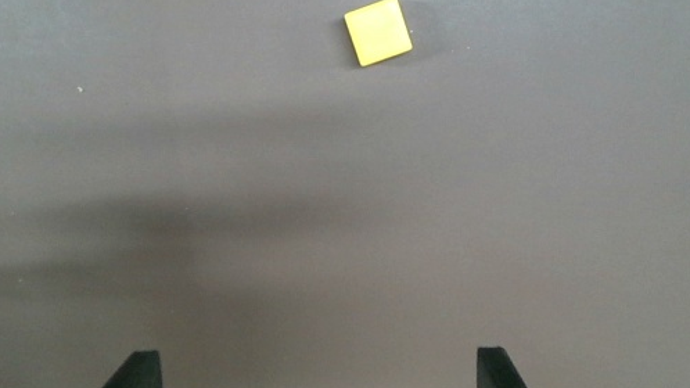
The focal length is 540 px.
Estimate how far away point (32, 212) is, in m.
0.587
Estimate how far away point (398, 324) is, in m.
0.602
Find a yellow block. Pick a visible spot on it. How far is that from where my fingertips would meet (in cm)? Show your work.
Where the fingertips would meet: at (319, 358), depth ≈ 16.4 cm
Yellow block: at (377, 29), depth ≈ 49.1 cm
Ahead = object depth − fingertip depth = 49.1 − 16.4 = 32.7 cm
Right of the fingertips ≈ 3.1 cm
Down from the fingertips ≈ -18.2 cm
Distance = √(ahead² + right² + down²) = √(32.7² + 3.1² + (-18.2)²) = 37.6 cm
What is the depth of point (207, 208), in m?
0.578
